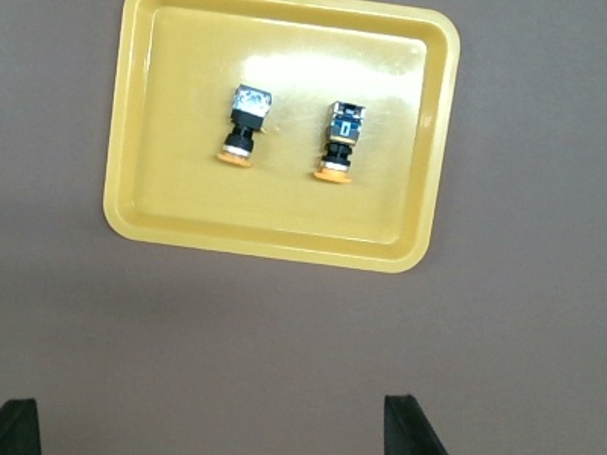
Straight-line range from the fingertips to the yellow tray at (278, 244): 44.0 centimetres.
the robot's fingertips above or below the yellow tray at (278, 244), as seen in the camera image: Below.
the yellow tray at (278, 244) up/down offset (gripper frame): 4.4 centimetres down.
